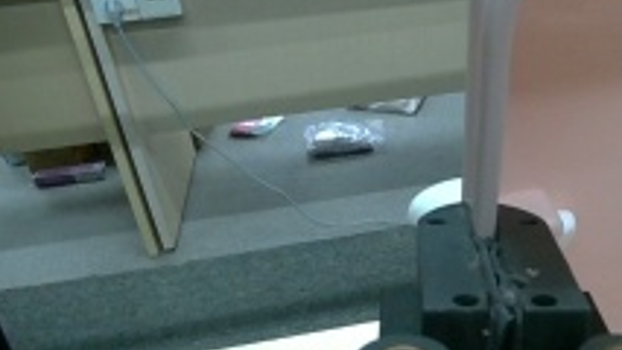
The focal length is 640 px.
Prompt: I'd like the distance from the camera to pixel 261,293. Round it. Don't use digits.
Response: one hundred forty-eight centimetres

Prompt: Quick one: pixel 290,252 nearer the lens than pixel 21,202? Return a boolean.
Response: true

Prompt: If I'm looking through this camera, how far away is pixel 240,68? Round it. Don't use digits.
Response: one hundred forty-nine centimetres

